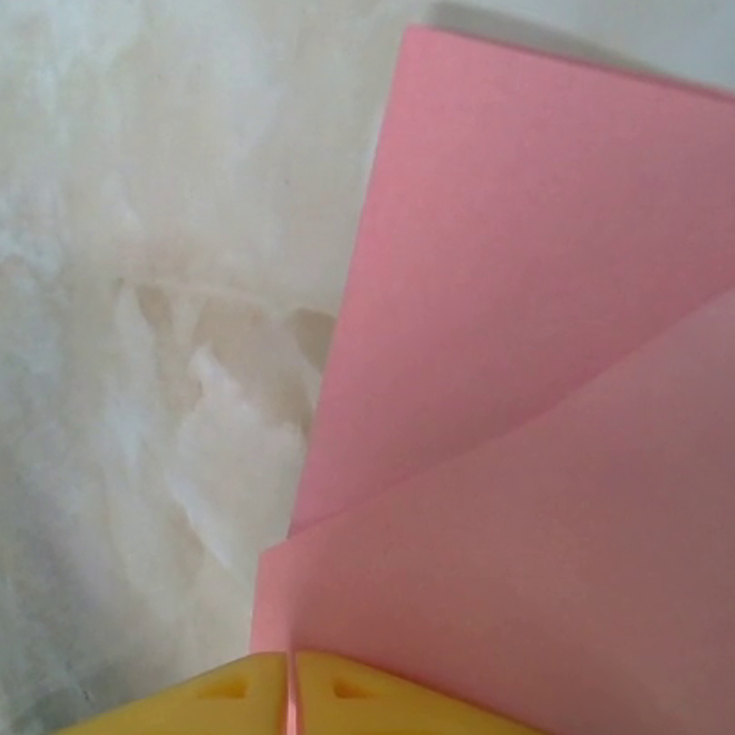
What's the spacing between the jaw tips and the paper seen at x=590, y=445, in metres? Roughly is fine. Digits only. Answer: 0.05
